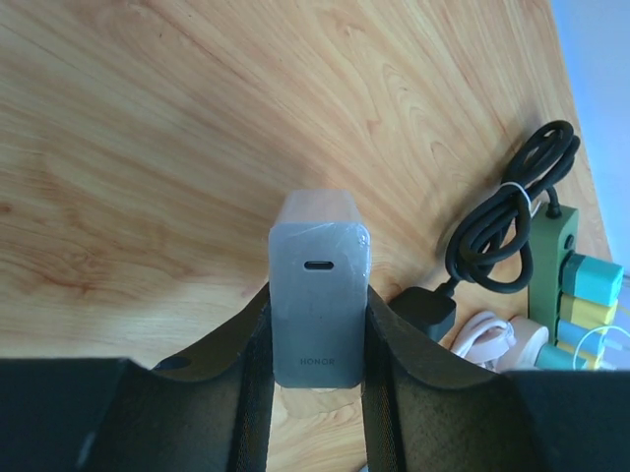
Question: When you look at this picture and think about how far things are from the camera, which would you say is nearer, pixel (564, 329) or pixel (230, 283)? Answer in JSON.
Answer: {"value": "pixel (230, 283)"}

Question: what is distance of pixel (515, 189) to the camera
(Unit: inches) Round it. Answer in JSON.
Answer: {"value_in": 10}

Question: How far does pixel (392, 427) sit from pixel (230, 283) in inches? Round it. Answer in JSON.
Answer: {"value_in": 4}

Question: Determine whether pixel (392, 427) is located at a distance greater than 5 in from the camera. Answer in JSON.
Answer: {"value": false}

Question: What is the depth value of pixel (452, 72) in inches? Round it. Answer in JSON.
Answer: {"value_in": 9}

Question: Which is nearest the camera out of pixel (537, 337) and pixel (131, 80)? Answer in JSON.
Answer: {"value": "pixel (131, 80)"}

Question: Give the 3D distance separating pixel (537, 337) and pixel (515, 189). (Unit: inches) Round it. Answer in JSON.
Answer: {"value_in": 9}

